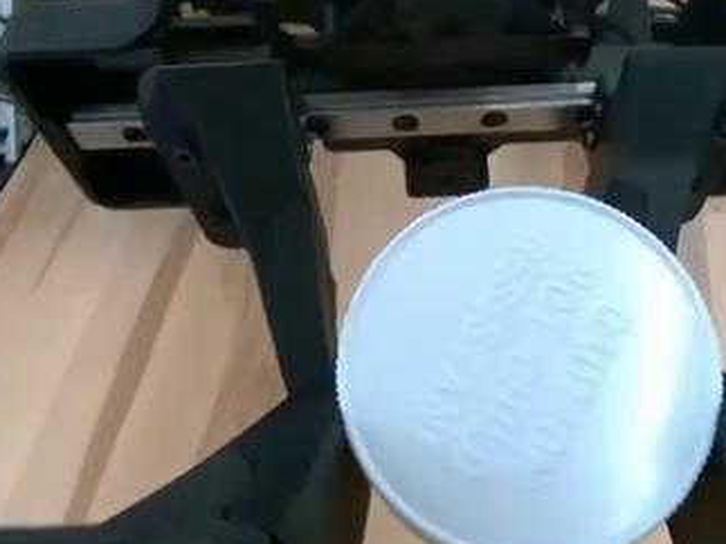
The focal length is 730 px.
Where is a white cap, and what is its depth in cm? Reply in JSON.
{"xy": [529, 360], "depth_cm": 8.2}
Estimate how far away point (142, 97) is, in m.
0.139
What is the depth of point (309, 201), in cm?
13.8
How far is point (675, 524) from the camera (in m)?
0.091
